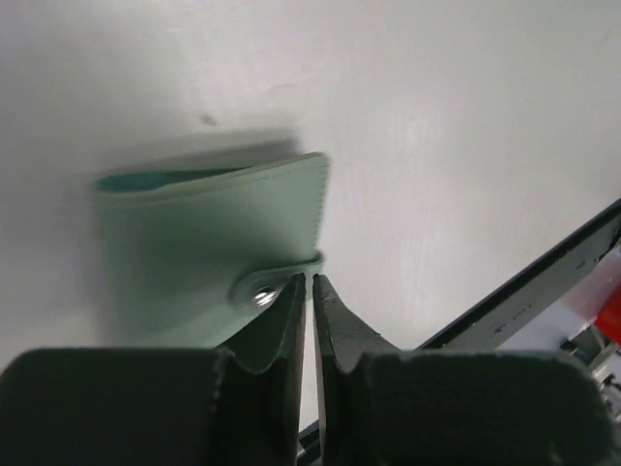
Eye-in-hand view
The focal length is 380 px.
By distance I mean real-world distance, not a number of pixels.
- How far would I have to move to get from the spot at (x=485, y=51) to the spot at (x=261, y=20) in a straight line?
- about 10.8 cm
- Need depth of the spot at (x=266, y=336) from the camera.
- about 8.6 cm
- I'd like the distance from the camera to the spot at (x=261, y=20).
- about 10.5 cm
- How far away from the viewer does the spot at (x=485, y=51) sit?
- about 16.3 cm
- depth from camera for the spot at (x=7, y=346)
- about 12.2 cm
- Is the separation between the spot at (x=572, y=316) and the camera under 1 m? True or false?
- true
